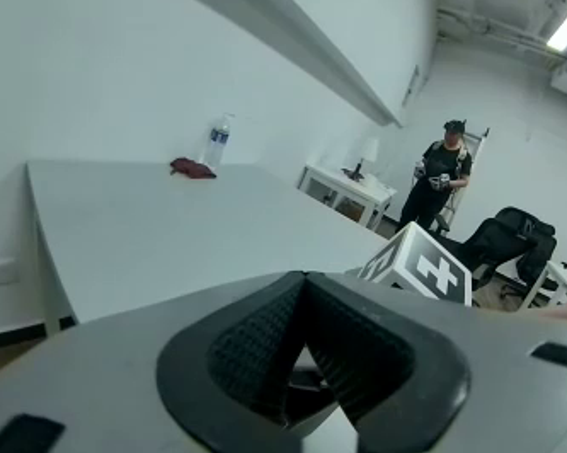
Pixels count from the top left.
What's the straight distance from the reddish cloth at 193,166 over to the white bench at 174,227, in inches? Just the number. 13.6
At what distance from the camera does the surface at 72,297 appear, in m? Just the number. 0.314
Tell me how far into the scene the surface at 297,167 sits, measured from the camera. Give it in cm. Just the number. 150.4
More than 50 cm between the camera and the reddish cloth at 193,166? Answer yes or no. yes
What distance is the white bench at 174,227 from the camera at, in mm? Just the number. 552
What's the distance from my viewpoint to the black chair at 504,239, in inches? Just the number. 47.8
